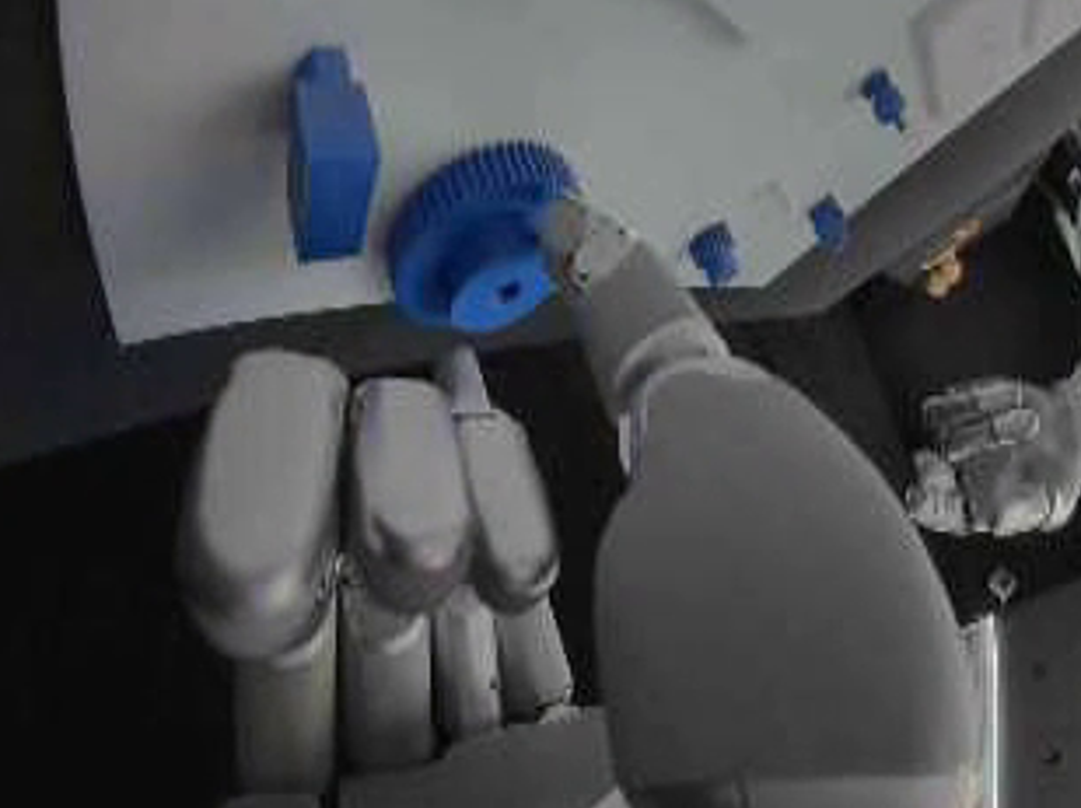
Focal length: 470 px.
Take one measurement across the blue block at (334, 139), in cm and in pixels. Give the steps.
True size: about 3.2 cm
Edge pixels: (334, 47), (334, 260)
Size in the image = 260 - 47 = 213 px
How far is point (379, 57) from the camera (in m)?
0.076
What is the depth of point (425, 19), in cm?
7.4
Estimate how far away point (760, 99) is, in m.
0.141
